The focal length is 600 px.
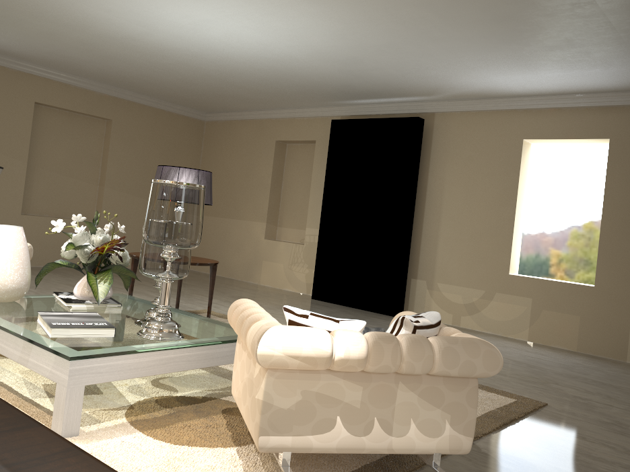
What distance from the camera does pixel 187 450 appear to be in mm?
2176

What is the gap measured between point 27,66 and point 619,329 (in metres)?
6.73

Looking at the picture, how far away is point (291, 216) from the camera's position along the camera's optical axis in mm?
8005

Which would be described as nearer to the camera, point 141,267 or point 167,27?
point 141,267

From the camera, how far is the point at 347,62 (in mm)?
5329

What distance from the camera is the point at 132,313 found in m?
3.90

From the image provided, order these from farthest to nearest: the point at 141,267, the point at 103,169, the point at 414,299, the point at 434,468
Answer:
the point at 103,169 → the point at 414,299 → the point at 141,267 → the point at 434,468

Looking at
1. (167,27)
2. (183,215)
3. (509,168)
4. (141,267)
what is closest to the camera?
(183,215)

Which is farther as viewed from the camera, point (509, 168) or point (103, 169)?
point (103, 169)

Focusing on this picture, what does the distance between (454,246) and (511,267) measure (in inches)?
24.4

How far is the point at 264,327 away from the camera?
184 cm

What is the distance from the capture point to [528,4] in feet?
11.9

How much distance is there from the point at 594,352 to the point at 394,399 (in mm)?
4099

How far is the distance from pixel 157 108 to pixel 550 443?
6.88 metres

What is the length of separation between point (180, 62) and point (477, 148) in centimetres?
317

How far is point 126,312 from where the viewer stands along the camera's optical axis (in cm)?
396

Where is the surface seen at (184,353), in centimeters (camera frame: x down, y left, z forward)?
(50, 55, 253)

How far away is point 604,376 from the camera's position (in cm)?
448

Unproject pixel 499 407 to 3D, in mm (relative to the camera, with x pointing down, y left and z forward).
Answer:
(916, -982, 3236)

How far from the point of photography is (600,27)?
387cm

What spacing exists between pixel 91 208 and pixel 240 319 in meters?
6.26

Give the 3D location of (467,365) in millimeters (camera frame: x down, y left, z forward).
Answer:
(424, -500, 1982)

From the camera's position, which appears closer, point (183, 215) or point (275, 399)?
point (275, 399)
